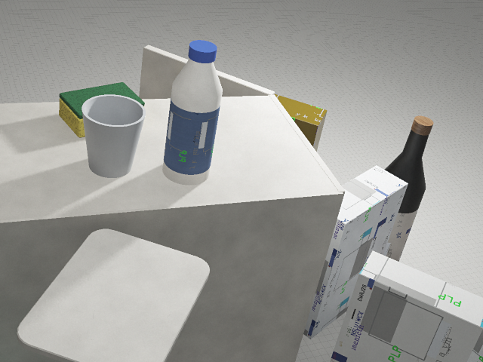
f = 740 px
the spot at pixel (298, 350) vs the cup at (112, 140) nearer:
The cup at (112, 140)
estimated depth of the bottle at (193, 117):
80.8 centimetres
depth at the spot at pixel (46, 246):
79.3 centimetres
less depth (the spot at pixel (49, 198) vs the spot at pixel (315, 326)):
The spot at pixel (49, 198)
